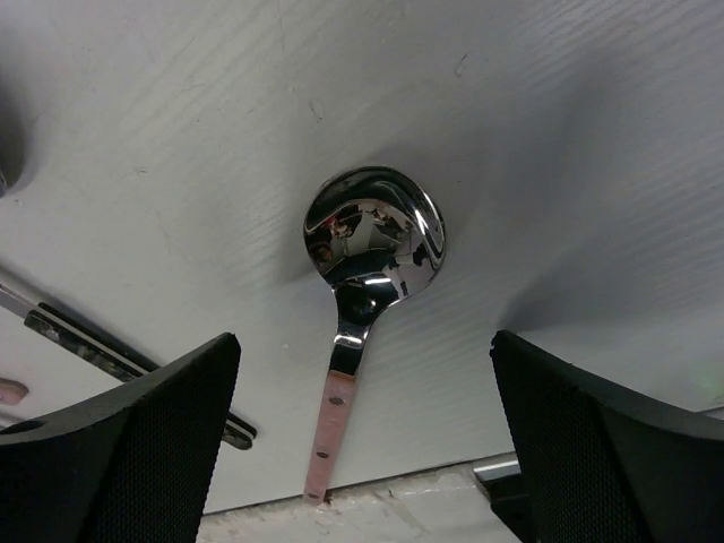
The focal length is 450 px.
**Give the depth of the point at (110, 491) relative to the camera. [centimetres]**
That's 7.4 cm.

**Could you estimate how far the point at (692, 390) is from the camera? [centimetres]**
15.1 cm, roughly.

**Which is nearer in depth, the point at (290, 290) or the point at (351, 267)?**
The point at (351, 267) is nearer the lens.

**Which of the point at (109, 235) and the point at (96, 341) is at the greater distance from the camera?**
The point at (96, 341) is further.

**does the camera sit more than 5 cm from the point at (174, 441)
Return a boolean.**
true

